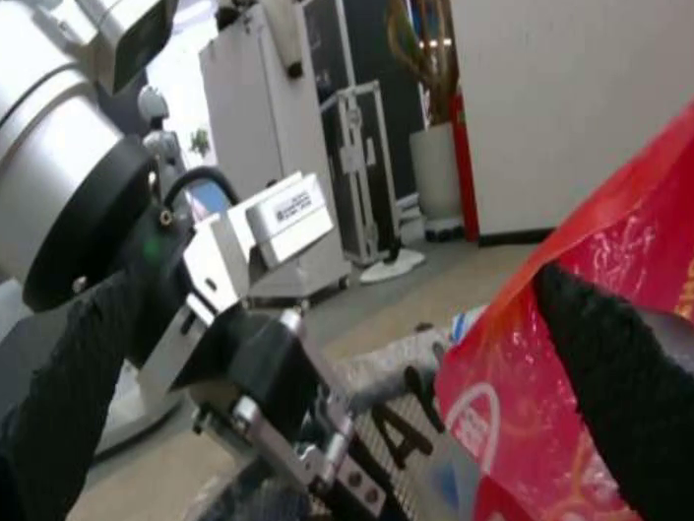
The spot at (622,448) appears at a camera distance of 0.1 metres.
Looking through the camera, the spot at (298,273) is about 2.0 metres away.
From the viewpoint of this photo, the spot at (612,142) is 1.8 metres away.
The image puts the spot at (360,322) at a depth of 1.7 metres.
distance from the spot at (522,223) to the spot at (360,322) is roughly 0.8 metres
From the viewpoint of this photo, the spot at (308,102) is 2.1 metres away.
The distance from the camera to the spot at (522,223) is 2.0 metres.
